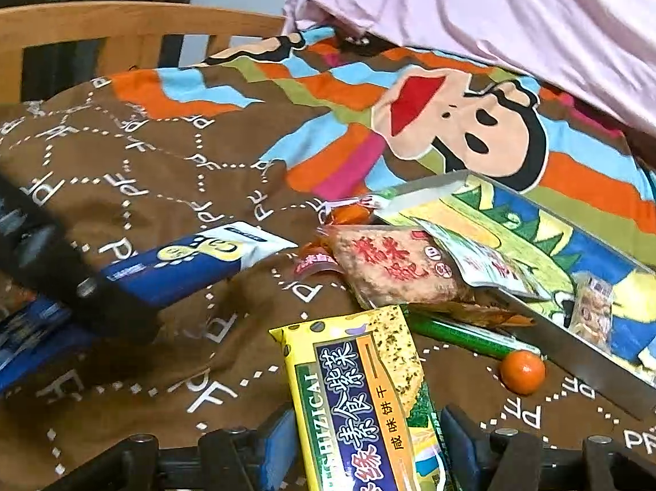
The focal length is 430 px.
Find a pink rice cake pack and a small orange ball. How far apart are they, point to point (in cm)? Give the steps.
Pink rice cake pack: at (395, 266), depth: about 31.9 cm
Small orange ball: at (522, 371), depth: about 29.1 cm
Difference across the image: about 11.9 cm
Depth difference = 31.9 - 29.1 = 2.8 cm
Straight-line distance = sqrt(difference across the image^2 + depth difference^2) = sqrt(11.9^2 + 2.8^2) = 12.2 cm
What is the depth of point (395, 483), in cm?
11.9
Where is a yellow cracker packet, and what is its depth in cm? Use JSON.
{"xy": [372, 420], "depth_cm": 13.0}
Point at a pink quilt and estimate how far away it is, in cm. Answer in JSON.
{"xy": [566, 8], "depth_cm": 66.7}
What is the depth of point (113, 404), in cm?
17.8
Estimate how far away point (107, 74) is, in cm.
46.7
